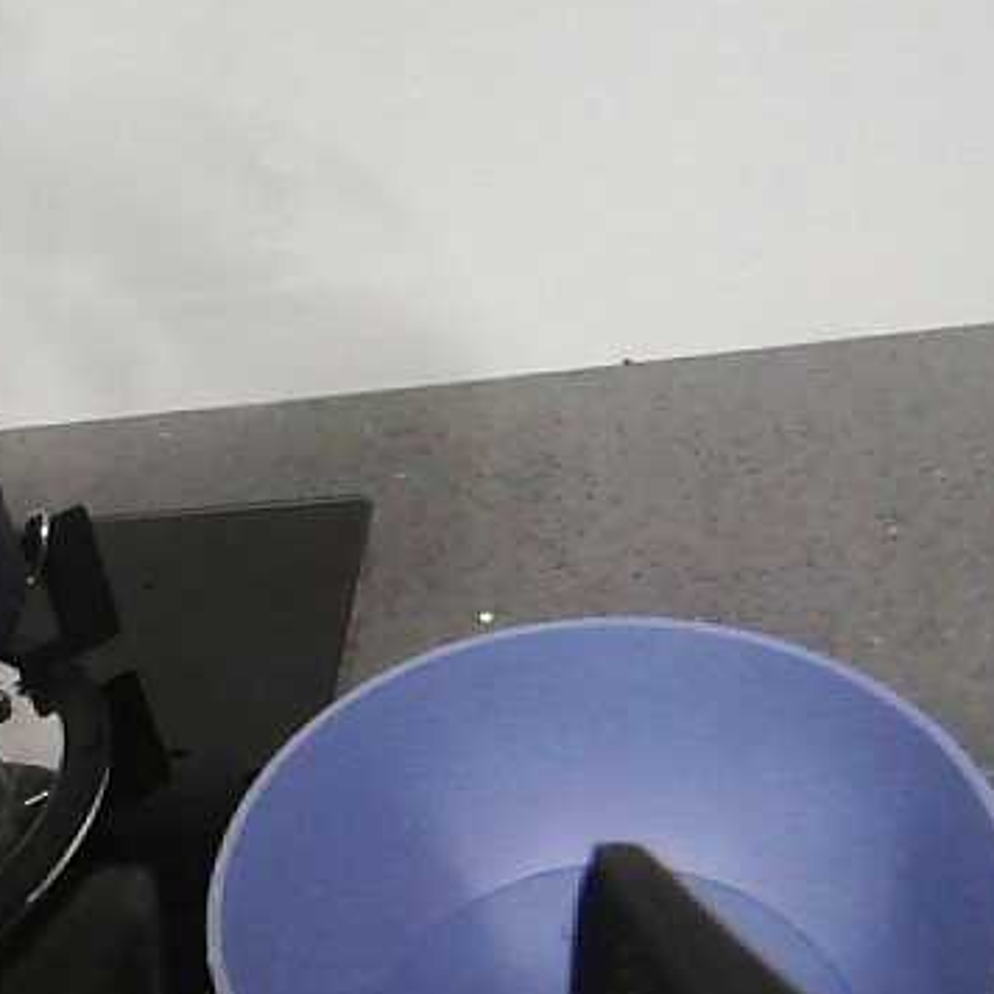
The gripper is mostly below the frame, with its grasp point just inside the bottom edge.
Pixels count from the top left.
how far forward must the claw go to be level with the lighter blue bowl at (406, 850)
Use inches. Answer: That'd be 7.3 inches.
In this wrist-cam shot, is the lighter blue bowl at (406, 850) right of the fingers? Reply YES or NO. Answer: YES
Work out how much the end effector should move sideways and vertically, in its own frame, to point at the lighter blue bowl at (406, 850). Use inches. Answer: Shift 0.4 inches to the right and 4.1 inches down.
